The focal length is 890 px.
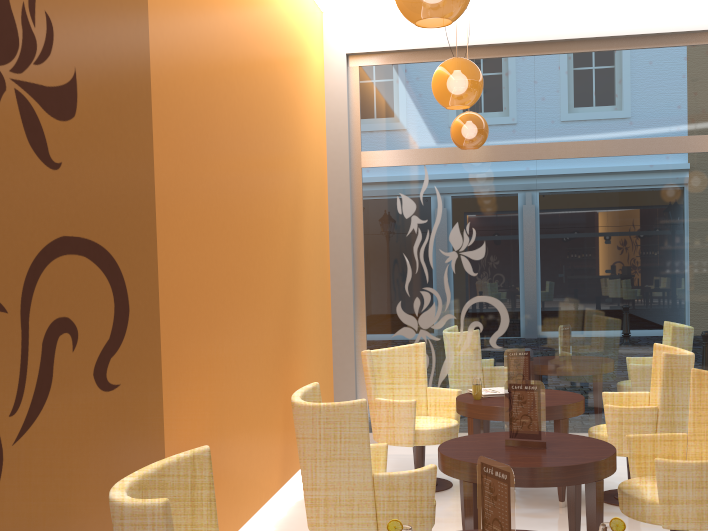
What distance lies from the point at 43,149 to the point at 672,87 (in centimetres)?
598

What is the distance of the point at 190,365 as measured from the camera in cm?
438

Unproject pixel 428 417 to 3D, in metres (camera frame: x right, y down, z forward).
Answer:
(0.56, 1.14, 6.59)

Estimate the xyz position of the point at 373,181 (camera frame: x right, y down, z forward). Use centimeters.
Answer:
(18, -75, 800)

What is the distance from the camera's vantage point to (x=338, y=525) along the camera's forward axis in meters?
3.96

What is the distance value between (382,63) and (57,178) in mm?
5216

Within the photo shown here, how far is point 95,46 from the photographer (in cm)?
349

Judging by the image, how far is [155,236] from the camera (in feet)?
13.1

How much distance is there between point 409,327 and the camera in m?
7.94

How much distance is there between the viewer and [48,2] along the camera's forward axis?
10.3 feet

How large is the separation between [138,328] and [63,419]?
28.7 inches

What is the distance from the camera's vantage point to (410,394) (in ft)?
22.0

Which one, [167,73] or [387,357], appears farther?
[387,357]

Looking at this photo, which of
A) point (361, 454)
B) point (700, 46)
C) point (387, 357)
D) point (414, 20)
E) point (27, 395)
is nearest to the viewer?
point (27, 395)

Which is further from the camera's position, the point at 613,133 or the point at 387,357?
the point at 613,133

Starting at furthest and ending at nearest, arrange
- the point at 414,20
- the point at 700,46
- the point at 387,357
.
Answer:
the point at 700,46 → the point at 387,357 → the point at 414,20

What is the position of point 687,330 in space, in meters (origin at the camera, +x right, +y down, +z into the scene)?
(2.86, 0.56, 7.54)

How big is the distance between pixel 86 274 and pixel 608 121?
18.1 ft

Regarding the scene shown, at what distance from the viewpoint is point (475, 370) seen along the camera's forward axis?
7.85m

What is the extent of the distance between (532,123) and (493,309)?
1655 millimetres

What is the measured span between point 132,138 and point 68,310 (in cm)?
93

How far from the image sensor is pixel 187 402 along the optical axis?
14.2 ft

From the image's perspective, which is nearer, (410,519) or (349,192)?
(410,519)
